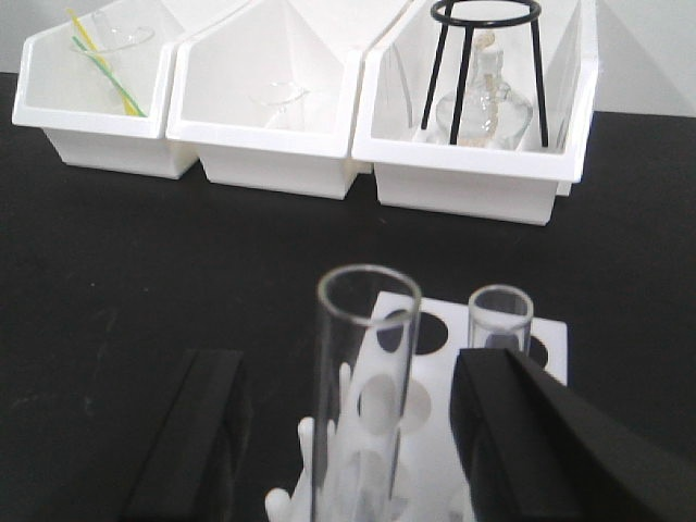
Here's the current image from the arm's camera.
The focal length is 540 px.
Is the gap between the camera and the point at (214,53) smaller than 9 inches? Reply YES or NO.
NO
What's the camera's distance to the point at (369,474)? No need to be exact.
4 inches
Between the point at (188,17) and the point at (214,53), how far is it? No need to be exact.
7 inches
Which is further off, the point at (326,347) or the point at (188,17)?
the point at (188,17)
